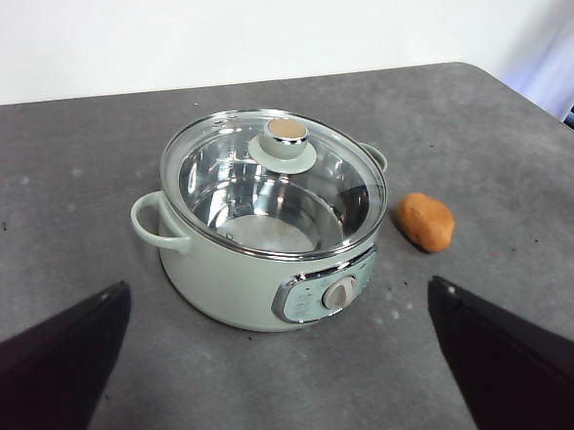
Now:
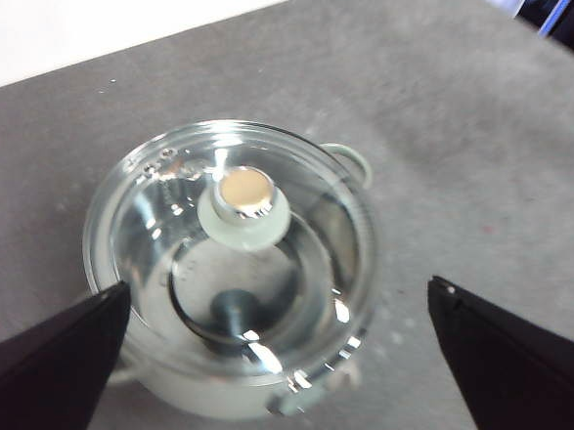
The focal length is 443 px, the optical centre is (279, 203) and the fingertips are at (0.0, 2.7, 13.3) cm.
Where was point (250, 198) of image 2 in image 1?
[288, 135]
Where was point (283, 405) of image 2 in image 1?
[285, 296]
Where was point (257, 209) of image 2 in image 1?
[292, 140]
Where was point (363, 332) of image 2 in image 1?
[360, 256]
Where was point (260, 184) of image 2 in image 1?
[297, 129]
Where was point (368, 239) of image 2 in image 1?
[377, 202]
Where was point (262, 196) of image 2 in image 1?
[297, 136]
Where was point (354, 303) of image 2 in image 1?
[358, 235]
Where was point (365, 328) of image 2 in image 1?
[364, 257]
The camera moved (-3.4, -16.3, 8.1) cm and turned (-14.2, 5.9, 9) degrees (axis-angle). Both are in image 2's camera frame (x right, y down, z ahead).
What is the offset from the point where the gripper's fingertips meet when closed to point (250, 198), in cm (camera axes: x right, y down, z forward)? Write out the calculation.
Match in image 1: (288, 135)
Lens distortion: small
With the camera's turn undone = (288, 135) rotated by (14.2, -5.9, -9) degrees = (220, 19)
Parallax in y = 19 - 198 = -179 px
Pixels from centre = 19 - 203 = -184 px
Depth = (focal length * move down - pixels from centre * move ahead) / parallax = (443 * (-16.3) - (-184) * 8.1) / (-179) = (-7220.9 - (-1490.4)) / (-179) = -5730.5 / (-179) = 32.0 cm
Right of the camera = (x - centre x) * depth / focal length = (250 - 279) * 32.0 / 443 = -2.1 cm
Down from the camera = (y - centre y) * depth / focal length = (198 - 203) * 32.0 / 443 = -0.4 cm
From the fingertips = (right, down, depth) - fingertips = (-2.1, -0.4, 32.0) - (0.0, 2.7, 13.3) = (-2.1, -3.1, 18.7) cm
If I closed now, would that point be between the fingertips? no
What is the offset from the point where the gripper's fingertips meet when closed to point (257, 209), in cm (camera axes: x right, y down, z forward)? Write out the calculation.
Match in image 1: (292, 140)
Lens distortion: small
With the camera's turn undone = (292, 140) rotated by (14.2, -5.9, -9) degrees = (226, 24)
Parallax in y = 24 - 209 = -185 px
Pixels from centre = 24 - 203 = -179 px
Depth = (focal length * move down - pixels from centre * move ahead) / parallax = (443 * (-16.3) - (-179) * 8.1) / (-185) = (-7220.9 - (-1449.9)) / (-185) = -5771 / (-185) = 31.2 cm
Right of the camera = (x - centre x) * depth / focal length = (257 - 279) * 31.2 / 443 = -1.5 cm
Down from the camera = (y - centre y) * depth / focal length = (209 - 203) * 31.2 / 443 = 0.4 cm
From the fingertips = (right, down, depth) - fingertips = (-1.5, 0.4, 31.2) - (0.0, 2.7, 13.3) = (-1.5, -2.3, 17.9) cm
If I closed now, would that point be between the fingertips? no
